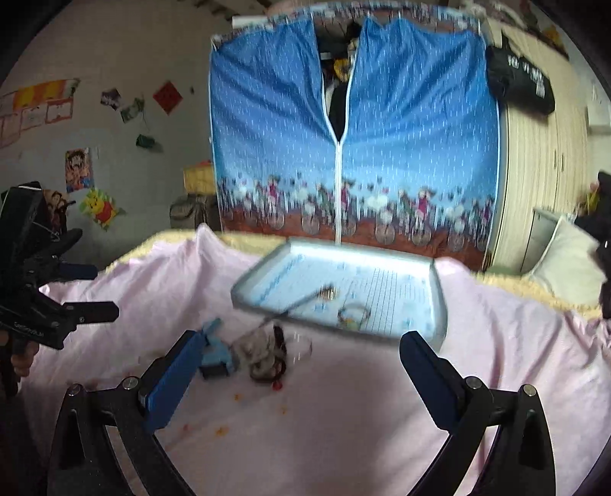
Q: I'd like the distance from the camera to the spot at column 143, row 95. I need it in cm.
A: ~144.9 cm
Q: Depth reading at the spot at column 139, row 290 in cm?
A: ~38.7 cm
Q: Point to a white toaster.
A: I don't see a white toaster.
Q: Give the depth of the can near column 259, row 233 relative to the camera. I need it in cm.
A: I can't spot any can.
